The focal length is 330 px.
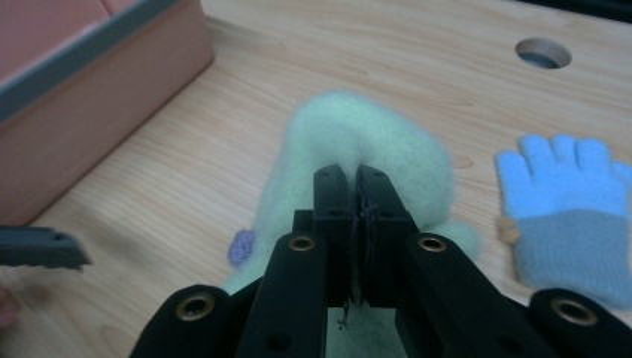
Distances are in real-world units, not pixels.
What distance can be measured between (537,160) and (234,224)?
22.5 cm

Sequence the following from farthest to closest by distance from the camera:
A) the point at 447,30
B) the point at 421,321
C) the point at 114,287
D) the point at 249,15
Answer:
the point at 249,15
the point at 447,30
the point at 114,287
the point at 421,321

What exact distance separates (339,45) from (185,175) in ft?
0.672

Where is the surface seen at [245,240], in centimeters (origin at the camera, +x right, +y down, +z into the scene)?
(-4.8, 4.2, 21.9)

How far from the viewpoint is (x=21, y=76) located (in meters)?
0.193

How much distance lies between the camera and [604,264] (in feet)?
0.605

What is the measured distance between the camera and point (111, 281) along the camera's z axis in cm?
20.9

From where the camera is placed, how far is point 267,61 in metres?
0.329

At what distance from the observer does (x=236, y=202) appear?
0.238 meters

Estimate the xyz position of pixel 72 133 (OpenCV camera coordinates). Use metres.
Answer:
(-0.176, -0.033, 0.233)

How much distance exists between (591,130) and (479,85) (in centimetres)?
9.3

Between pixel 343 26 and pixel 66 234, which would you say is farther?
pixel 343 26

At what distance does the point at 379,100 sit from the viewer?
11.41 inches

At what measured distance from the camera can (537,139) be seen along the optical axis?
24.9cm

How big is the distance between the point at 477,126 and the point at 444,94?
43 millimetres

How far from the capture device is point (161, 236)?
0.740ft

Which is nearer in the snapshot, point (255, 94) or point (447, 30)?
point (255, 94)
